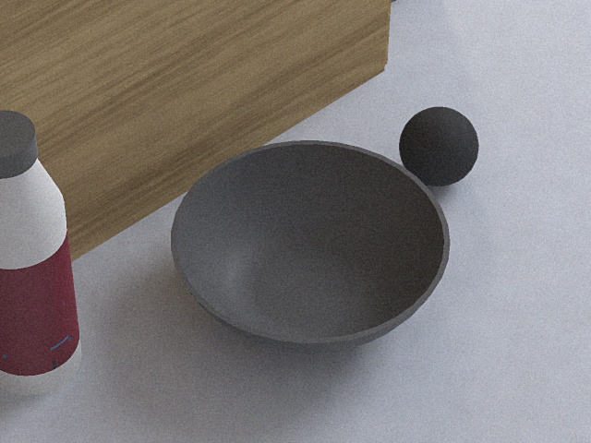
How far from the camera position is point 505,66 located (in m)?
1.06

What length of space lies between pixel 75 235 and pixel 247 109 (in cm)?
11.8

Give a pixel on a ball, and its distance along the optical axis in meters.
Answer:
(439, 146), 0.963 meters

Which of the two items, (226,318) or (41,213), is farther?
(226,318)

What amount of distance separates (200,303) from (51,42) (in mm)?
142

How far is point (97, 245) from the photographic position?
3.151 ft

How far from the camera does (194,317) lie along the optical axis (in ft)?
3.04

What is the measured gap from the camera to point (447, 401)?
891mm

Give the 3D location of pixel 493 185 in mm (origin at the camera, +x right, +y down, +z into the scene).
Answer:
(107, -20, 995)

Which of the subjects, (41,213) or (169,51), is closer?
(41,213)

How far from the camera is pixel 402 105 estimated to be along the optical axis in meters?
1.04

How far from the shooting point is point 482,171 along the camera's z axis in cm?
100.2

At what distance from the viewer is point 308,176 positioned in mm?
962

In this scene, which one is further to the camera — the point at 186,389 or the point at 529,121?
the point at 529,121

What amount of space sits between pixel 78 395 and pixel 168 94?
15.9 centimetres

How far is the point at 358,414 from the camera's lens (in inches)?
34.85

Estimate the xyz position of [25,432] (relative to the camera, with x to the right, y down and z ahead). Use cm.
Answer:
(-12.9, 10.1, 87.6)

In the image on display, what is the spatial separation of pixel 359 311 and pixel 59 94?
0.19 meters
